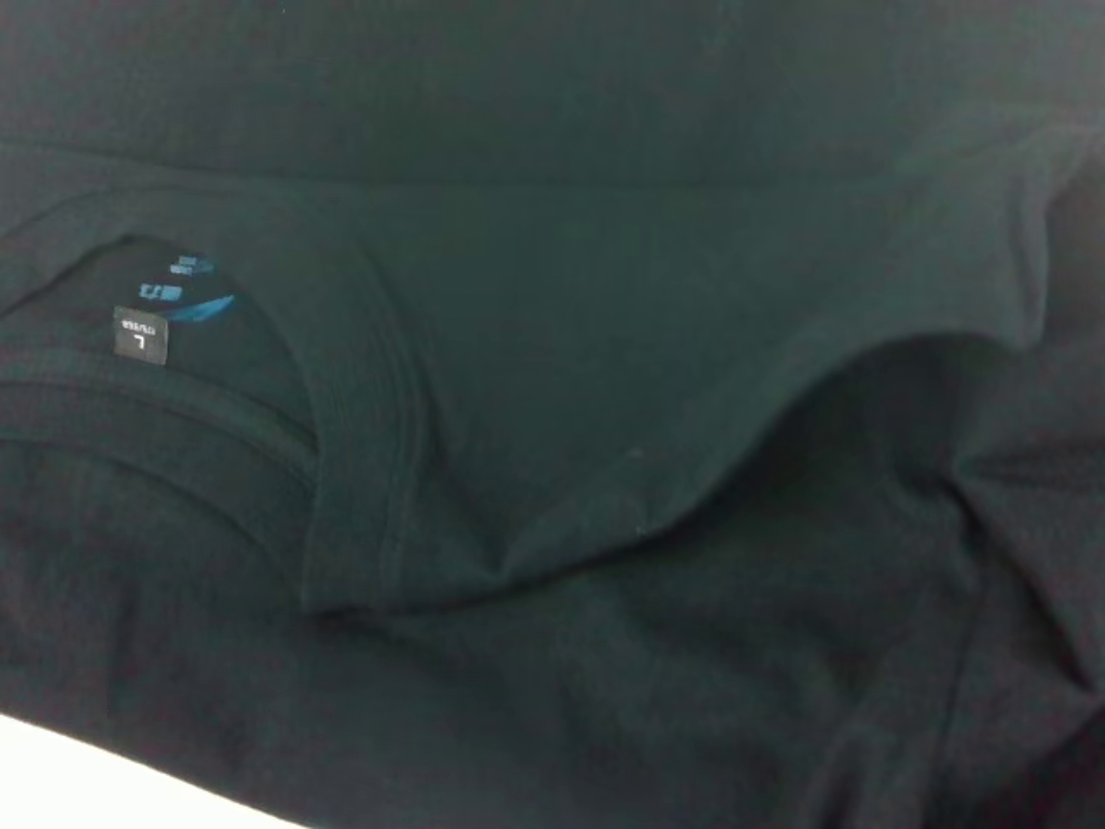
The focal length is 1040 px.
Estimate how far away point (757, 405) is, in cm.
24.0
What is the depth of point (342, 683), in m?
0.243
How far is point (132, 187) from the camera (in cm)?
33.3
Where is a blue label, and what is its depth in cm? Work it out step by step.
Location: (206, 311)
Endpoints: (158, 315), (217, 275)
Apparent span = sqrt((217 - 158)^2 + (315 - 275)^2) = 71 px
Real span ≈ 2.1 cm
Distance = focal length * real span / apparent span = 1040 * 2.1 / 71 = 30.8 cm
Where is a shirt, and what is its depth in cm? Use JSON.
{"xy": [727, 311], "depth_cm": 25.2}
